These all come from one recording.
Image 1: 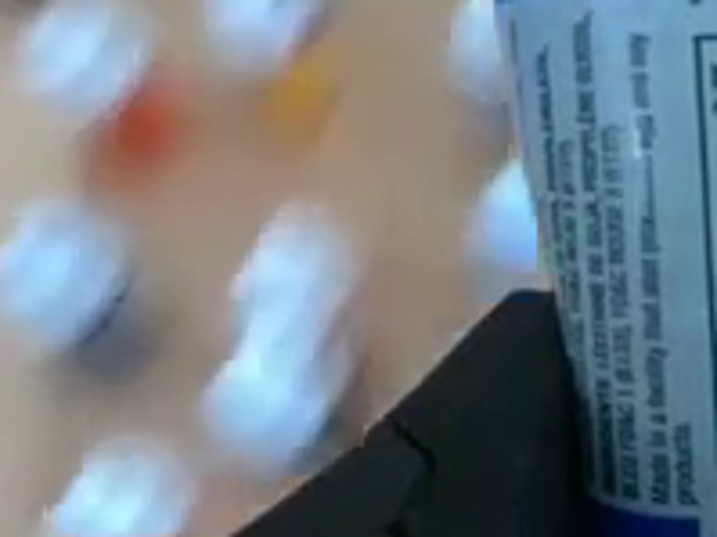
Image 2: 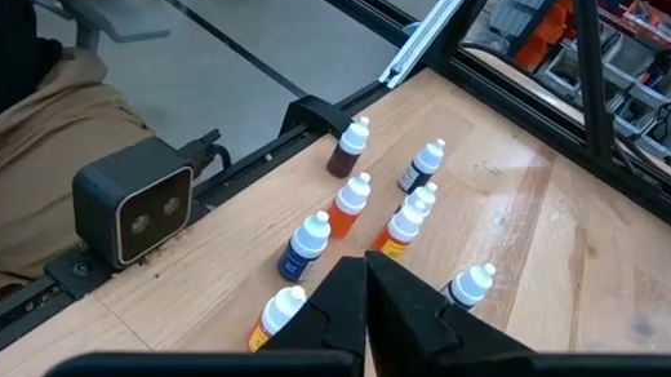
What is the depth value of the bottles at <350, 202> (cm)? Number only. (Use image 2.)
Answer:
24.9
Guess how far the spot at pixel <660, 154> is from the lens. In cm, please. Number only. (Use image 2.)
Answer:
173.4
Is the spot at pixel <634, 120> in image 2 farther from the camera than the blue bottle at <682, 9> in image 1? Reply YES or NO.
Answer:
YES.
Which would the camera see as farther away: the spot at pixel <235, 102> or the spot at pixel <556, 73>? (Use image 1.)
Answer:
spot at pixel <235, 102>
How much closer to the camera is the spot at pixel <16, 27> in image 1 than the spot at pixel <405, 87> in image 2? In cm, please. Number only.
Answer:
16.8
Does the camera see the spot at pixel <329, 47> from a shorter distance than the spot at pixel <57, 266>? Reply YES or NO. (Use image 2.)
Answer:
NO.
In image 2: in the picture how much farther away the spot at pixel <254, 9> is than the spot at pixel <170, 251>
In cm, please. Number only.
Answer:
214.2
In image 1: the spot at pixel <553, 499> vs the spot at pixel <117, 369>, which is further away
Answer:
spot at pixel <117, 369>
